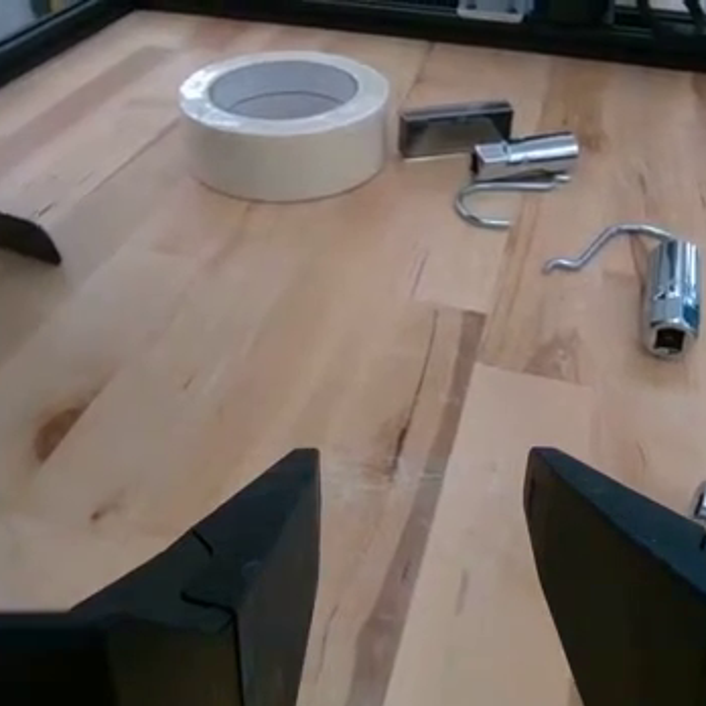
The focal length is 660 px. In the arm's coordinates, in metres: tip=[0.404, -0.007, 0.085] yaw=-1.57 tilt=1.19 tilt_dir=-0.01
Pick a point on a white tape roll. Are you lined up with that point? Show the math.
White tape roll: pixel (319, 151)
Going straight down, the gripper lands at: (396, 704)
Offset right in the image ≈ -0.033 m
Offset up in the image ≈ 0.248 m
Image right, in the arm's axes = (cos(yaw), sin(yaw)) = (cos(-1.57), sin(-1.57)) = (0.001, -1.000)
Image up, in the arm's axes = (-sin(yaw), cos(yaw)) = (1.000, 0.001)
Move = offset right × image right + offset up × image up = -0.033 × (0.001, -1.000) + 0.248 × (1.000, 0.001) = (0.248, 0.033) m
Target = tip + move = (0.404, -0.007) + (0.248, 0.033) = (0.652, 0.026) m
Length of the move = √(0.248² + 0.033²) = 0.250 m
Lined up (within 0.02 m)? 0.250 ≥ 0.02, so no
